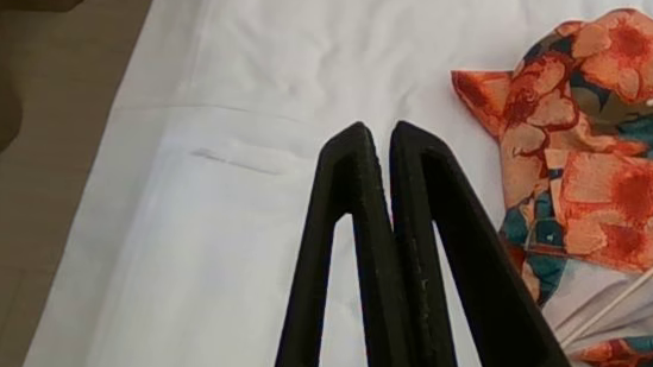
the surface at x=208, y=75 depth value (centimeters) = 69.6
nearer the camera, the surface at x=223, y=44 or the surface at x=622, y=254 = surface at x=622, y=254
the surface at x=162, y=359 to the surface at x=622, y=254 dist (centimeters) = 33.9
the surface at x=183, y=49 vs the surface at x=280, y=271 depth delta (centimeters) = 12.4
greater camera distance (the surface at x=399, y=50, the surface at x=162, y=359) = surface at x=399, y=50
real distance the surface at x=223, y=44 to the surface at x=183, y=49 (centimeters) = 3.6
